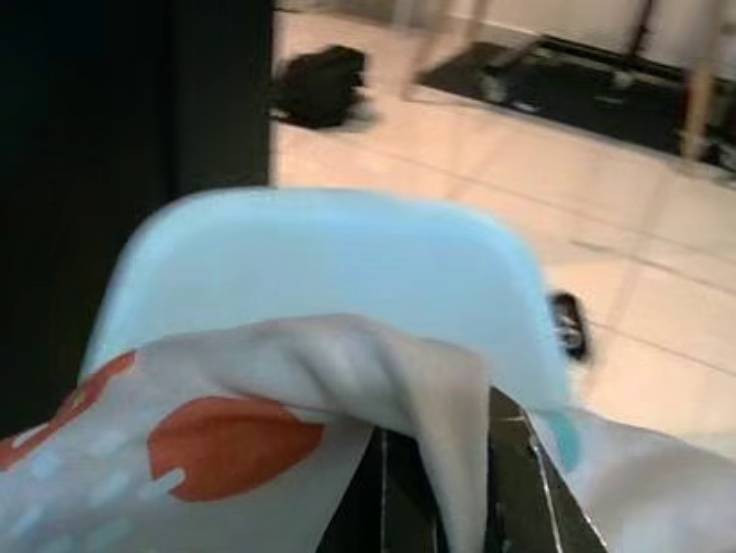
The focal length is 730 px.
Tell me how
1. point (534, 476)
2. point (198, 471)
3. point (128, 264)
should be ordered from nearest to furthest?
point (534, 476), point (198, 471), point (128, 264)

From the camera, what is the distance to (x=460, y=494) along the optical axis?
0.075 metres

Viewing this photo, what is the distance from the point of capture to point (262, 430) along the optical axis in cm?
11.5

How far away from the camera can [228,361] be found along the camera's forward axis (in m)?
0.124

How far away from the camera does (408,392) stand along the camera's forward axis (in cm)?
8.3

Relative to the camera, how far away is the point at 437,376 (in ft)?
0.277

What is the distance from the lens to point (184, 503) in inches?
4.55

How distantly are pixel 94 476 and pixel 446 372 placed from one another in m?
0.085

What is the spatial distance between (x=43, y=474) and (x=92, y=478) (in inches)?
0.56

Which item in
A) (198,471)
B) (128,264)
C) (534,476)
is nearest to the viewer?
(534,476)

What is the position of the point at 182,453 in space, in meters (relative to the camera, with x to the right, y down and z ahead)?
(-0.032, 0.031, 0.127)

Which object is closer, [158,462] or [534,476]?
[534,476]

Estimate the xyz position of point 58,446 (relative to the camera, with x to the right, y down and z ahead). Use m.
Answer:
(-0.062, 0.034, 0.148)

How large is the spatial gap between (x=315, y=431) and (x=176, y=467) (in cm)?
3.1

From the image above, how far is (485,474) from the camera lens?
0.077m

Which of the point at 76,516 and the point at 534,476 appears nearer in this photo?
the point at 534,476

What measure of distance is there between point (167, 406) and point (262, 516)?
3.9 cm

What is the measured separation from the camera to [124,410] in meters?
0.145

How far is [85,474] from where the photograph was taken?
14.0 centimetres

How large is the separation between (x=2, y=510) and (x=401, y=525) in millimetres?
105

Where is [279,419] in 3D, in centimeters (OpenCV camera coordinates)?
(-1.4, 2.2, 11.3)

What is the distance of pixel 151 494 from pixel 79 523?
0.76 inches

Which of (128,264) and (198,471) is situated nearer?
(198,471)
